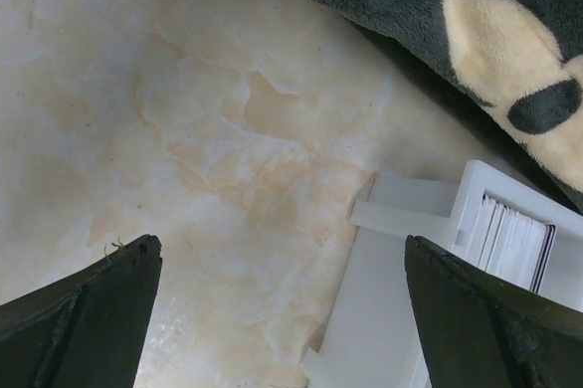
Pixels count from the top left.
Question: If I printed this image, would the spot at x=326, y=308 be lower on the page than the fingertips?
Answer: yes

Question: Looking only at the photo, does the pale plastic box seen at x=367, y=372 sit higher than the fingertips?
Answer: no

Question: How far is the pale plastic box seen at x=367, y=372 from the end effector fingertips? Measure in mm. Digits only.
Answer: 100

